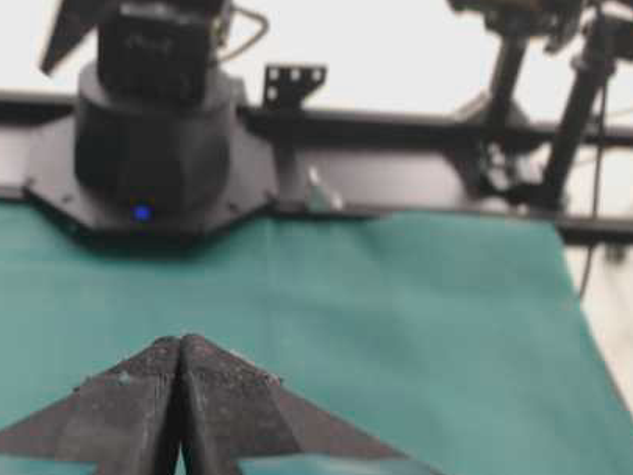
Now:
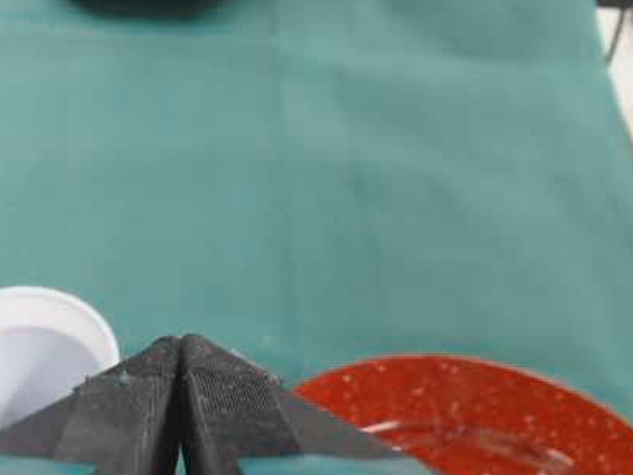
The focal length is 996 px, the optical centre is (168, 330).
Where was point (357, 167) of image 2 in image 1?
[345, 395]
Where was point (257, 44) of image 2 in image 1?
[248, 282]
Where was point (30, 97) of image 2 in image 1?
[35, 330]
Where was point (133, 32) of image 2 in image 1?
[133, 271]
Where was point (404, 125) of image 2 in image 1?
[389, 356]
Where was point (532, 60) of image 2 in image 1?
[507, 296]
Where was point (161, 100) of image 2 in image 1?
[159, 333]
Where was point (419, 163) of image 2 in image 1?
[405, 391]
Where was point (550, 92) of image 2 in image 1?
[527, 325]
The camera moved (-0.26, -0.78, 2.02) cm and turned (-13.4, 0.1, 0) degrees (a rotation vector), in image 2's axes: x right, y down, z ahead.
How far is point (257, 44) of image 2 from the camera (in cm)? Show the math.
Same point in image 1: (248, 282)
Lens distortion: small
Corrected for the turn = (248, 282) rotated by (13.4, -0.1, 0) degrees = (249, 41)
Shift in x = 249 - 257 = -8 px, too small to triangulate
Depth by eye ≈ 66.7 cm
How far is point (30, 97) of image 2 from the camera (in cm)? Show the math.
Same point in image 1: (35, 330)
Lens distortion: small
Corrected for the turn = (35, 330) rotated by (13.4, -0.1, 0) degrees = (29, 93)
Shift in y = 93 - 97 = -4 px, too small to triangulate
Depth by eye ≈ 62.1 cm
